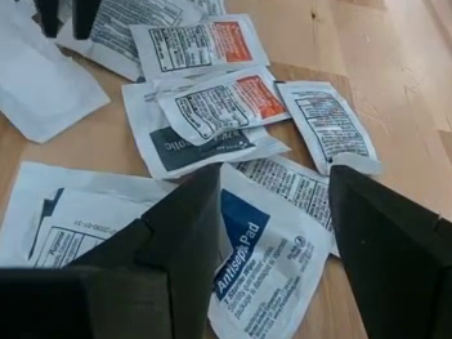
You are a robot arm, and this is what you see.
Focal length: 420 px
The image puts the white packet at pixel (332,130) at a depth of 17.8 centimeters.
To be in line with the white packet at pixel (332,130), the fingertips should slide 2.9 centimeters right.
